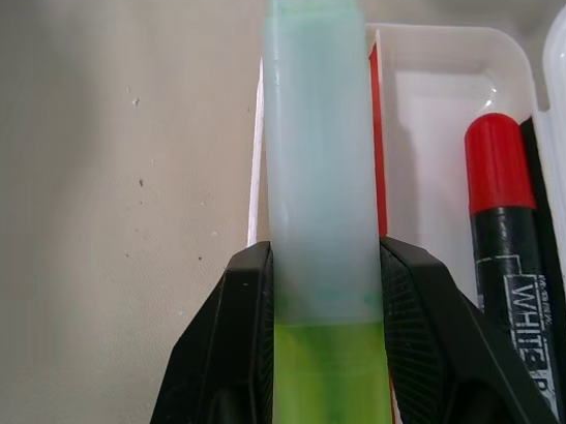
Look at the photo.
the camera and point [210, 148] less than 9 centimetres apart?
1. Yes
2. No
2. No
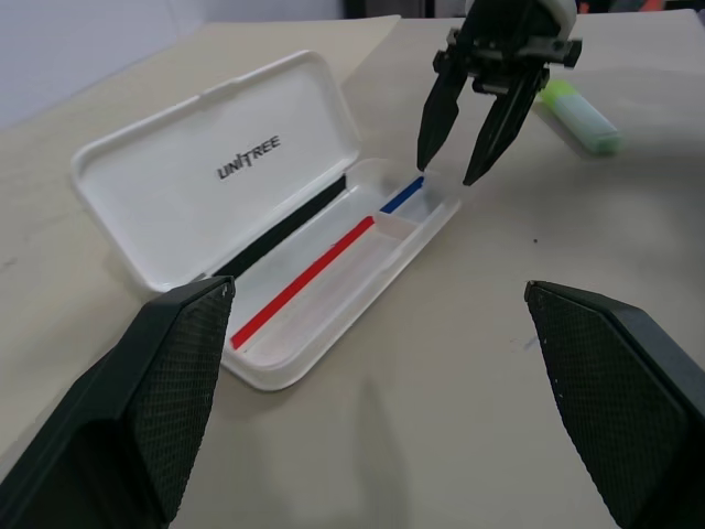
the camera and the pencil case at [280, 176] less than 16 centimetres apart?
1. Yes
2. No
2. No
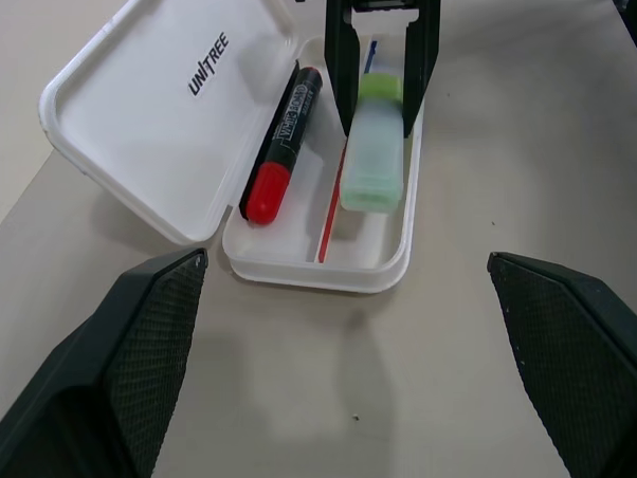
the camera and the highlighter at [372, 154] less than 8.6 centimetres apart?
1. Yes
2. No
2. No
